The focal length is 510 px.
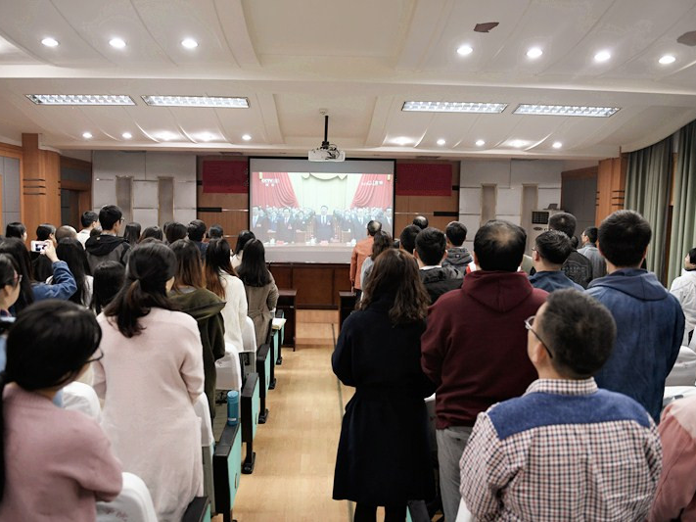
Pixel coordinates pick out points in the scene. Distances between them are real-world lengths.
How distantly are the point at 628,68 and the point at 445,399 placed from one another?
15.5 feet

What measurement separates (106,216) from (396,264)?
3.00 metres

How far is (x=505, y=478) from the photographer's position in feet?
3.65

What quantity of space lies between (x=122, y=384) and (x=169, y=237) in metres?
2.67

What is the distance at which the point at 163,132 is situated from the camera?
794 cm

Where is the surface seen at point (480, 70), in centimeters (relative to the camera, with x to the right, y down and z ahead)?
(135, -195, 522)

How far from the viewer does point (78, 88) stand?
559cm

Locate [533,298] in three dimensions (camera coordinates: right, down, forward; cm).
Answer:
(62, 12, 170)

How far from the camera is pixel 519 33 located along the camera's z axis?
4.35 meters

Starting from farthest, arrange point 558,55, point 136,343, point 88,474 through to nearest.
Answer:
point 558,55, point 136,343, point 88,474

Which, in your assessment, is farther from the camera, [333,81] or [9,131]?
[9,131]

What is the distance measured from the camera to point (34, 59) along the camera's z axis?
16.5 ft

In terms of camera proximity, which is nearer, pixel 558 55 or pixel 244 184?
pixel 558 55

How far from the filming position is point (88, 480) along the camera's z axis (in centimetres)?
103

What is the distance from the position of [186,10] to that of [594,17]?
128 inches

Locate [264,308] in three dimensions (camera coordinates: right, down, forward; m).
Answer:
(-0.71, 0.40, 4.27)

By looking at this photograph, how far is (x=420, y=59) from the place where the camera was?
4.98 m

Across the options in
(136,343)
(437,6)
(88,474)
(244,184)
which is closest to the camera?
(88,474)

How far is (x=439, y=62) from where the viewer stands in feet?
16.4

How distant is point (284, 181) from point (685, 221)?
20.9ft

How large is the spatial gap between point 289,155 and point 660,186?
19.9 feet

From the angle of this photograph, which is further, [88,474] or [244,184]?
[244,184]

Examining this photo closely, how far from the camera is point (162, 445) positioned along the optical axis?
170cm
